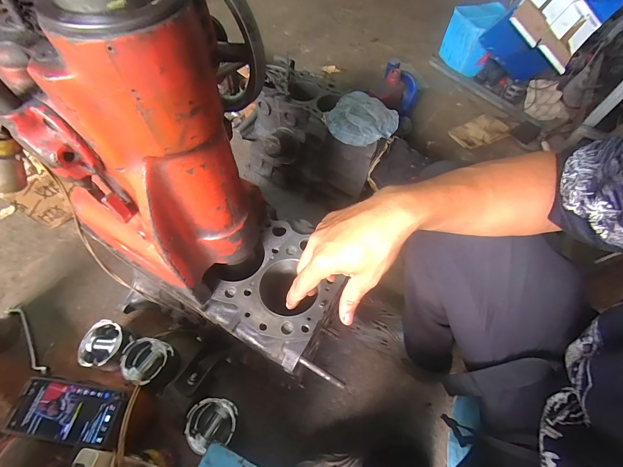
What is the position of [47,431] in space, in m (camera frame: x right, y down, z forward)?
(-0.406, 0.304, 0.449)

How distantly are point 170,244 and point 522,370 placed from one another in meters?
0.449

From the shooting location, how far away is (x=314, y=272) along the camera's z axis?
0.294 m

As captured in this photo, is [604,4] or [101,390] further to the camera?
[604,4]

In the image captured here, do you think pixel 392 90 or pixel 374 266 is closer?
pixel 374 266

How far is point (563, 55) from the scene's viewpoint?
35.21 inches

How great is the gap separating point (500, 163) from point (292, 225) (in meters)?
0.325

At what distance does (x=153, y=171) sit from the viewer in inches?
10.10

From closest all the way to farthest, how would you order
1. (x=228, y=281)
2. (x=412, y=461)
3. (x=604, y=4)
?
(x=228, y=281) < (x=412, y=461) < (x=604, y=4)

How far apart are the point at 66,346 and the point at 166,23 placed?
82.7cm

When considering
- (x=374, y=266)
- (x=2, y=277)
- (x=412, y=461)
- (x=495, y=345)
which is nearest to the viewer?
(x=374, y=266)

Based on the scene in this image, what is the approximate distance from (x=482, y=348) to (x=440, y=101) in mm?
1074

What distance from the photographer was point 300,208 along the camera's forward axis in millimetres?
938

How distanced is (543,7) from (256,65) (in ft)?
3.588

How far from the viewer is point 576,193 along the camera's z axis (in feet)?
0.920

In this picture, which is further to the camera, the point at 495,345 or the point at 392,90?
the point at 392,90

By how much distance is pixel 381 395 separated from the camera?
0.657 m

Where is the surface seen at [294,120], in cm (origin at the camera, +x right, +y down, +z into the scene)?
(-4.6, -30.8, 79.5)

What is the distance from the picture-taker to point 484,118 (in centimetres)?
111.8

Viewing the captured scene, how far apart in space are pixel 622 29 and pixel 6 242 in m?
2.259

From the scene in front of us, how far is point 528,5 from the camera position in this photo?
0.873 meters

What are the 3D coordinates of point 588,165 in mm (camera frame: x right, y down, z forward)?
(265, -65, 280)

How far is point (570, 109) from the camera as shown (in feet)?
3.577
